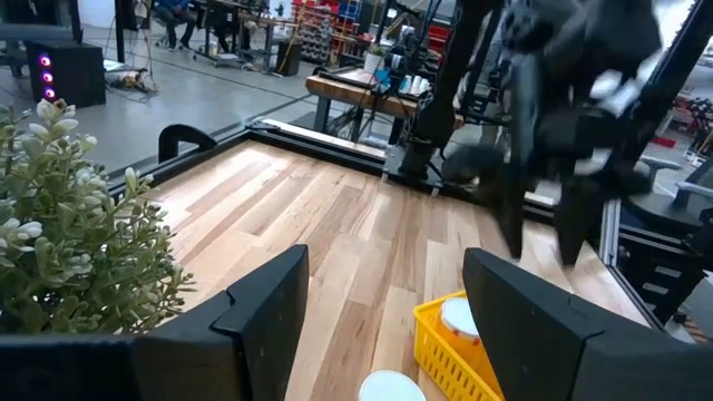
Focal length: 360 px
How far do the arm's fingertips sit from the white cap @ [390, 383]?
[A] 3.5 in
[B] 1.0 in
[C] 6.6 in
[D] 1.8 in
[C]
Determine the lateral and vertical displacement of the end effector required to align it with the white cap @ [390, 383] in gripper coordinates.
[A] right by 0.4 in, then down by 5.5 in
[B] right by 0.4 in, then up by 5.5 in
[A]
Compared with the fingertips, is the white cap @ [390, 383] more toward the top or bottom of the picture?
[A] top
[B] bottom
[B]
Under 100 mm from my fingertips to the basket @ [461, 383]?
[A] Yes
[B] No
[B]
